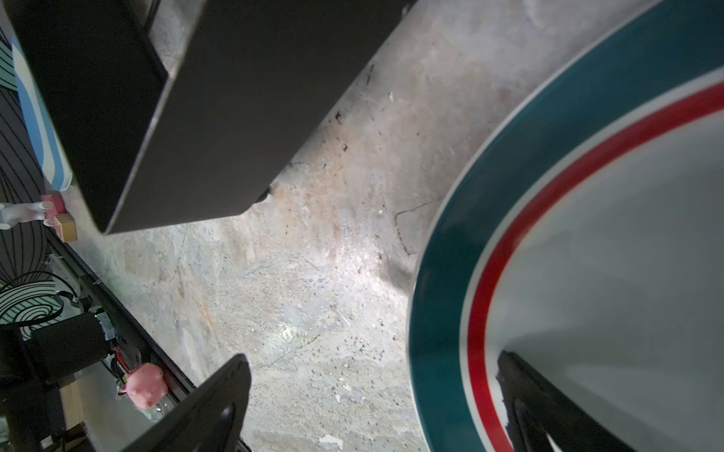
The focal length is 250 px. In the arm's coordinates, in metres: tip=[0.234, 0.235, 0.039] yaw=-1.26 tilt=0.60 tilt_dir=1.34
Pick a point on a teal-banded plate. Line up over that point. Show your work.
Teal-banded plate: pixel (571, 262)
Where the gripper would land: (405, 322)
Error right in the image ≈ 0.060 m
Error up in the image ≈ 0.039 m
Image right, in the arm's axes = (cos(yaw), sin(yaw)) = (cos(-1.26), sin(-1.26)) = (0.306, -0.952)
Image up, in the arm's axes = (-sin(yaw), cos(yaw)) = (0.952, 0.306)
Move = error right × image right + error up × image up = 0.060 × (0.306, -0.952) + 0.039 × (0.952, 0.306) = (0.055, -0.045) m
Goal = tip + move = (0.234, 0.235) + (0.055, -0.045) = (0.289, 0.190) m
Length of the move = √(0.055² + (-0.045)²) = 0.071 m
Lined up to begin with (within 0.02 m)? 0.071 ≥ 0.02, so no
